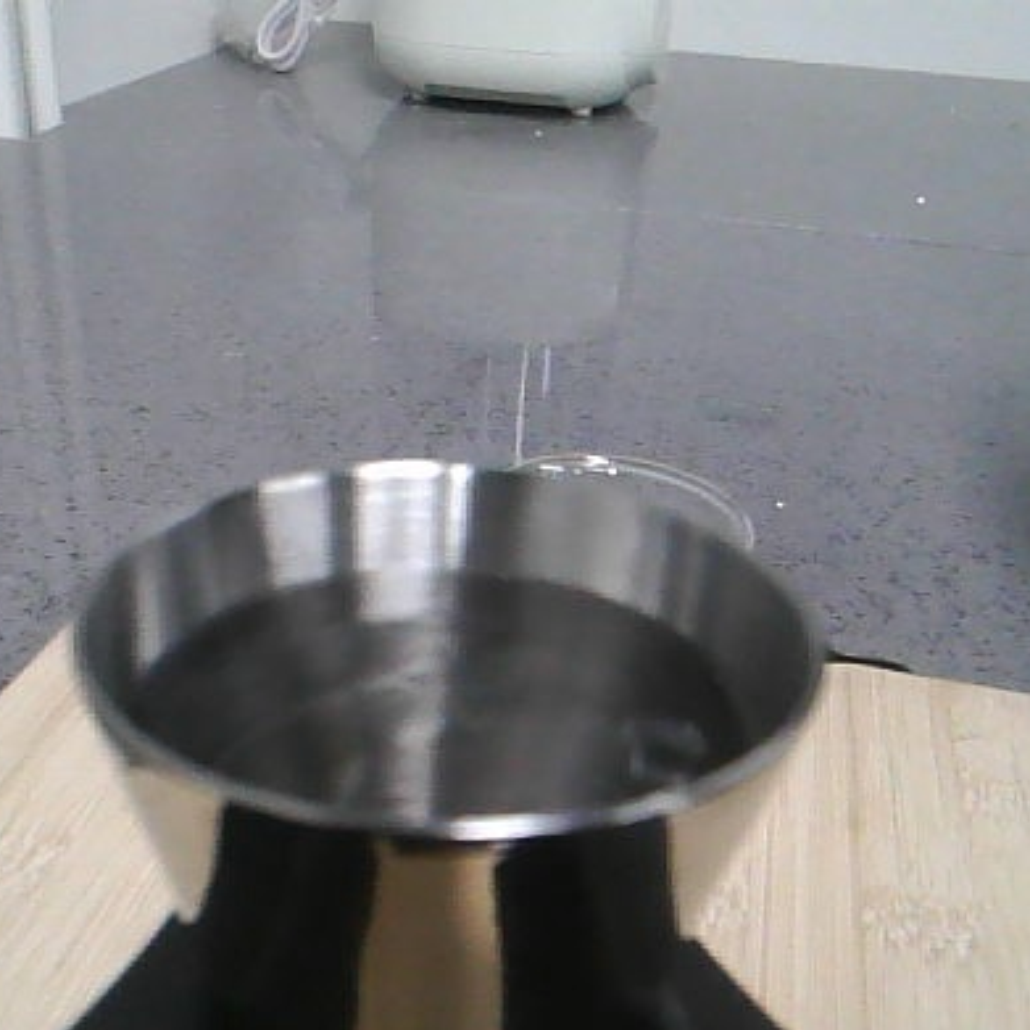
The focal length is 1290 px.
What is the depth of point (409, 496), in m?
0.10
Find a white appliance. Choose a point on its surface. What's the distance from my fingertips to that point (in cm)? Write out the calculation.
Where the fingertips would meet: pixel (421, 948), depth: about 11.6 cm
White appliance: pixel (522, 48), depth: about 90.3 cm
Ahead = object depth - fingertip depth = 90.3 - 11.6 = 78.7 cm
Right of the fingertips: about 6.8 cm
Down from the fingertips: about -40.0 cm
Straight-line distance = sqrt(ahead^2 + right^2 + down^2) = sqrt(78.7^2 + 6.8^2 + (-40.0)^2) = 88.5 cm
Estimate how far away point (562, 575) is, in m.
0.10
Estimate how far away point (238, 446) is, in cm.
43.4
